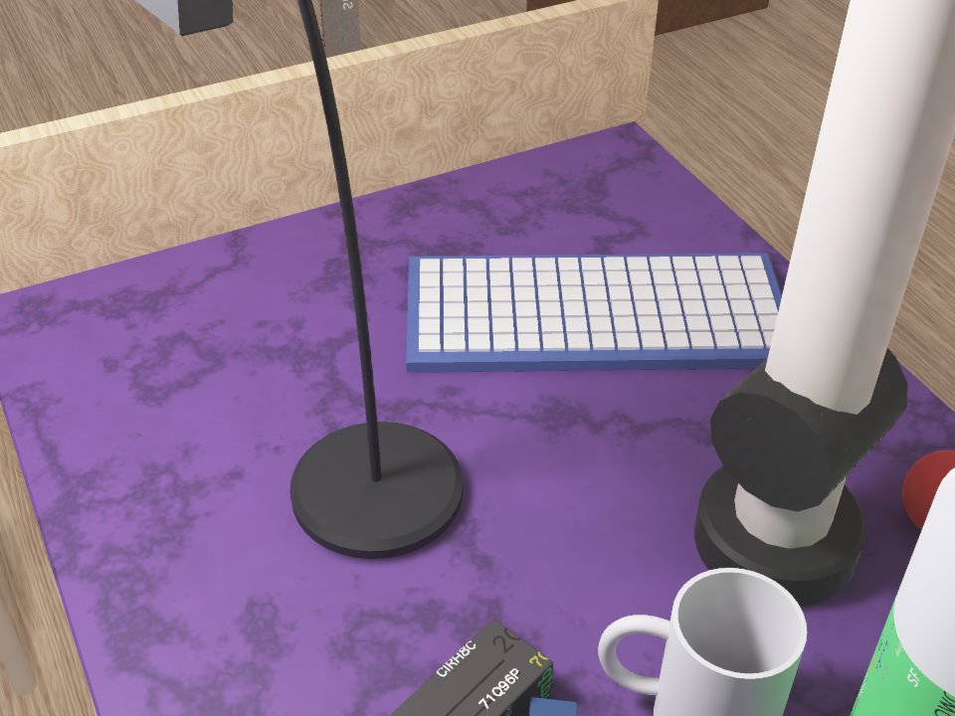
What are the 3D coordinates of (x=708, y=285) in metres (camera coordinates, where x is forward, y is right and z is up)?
(1.002, 0.186, 0.058)

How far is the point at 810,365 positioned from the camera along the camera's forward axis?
2.240 ft

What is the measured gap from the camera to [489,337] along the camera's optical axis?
958 mm

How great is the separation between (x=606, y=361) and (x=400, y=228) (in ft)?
0.807

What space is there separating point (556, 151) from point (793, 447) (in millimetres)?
542

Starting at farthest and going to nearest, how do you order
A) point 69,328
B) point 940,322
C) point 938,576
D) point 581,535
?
1. point 940,322
2. point 69,328
3. point 581,535
4. point 938,576

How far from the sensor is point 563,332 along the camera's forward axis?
0.963m

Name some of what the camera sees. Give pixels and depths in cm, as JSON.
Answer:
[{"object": "mug", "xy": [726, 636], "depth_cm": 72.9}]

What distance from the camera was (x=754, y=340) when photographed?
95.4cm

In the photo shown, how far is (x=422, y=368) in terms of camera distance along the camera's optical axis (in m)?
0.944

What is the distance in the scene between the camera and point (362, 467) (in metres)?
0.852

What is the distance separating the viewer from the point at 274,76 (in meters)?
1.017

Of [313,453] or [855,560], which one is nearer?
[855,560]

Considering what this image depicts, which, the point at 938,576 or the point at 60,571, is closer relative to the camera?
the point at 938,576

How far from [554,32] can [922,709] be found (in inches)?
27.76

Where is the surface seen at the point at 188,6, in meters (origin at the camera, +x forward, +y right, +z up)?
(0.504, -0.117, 0.143)

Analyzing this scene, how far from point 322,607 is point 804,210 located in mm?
384

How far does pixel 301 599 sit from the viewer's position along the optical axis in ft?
2.601
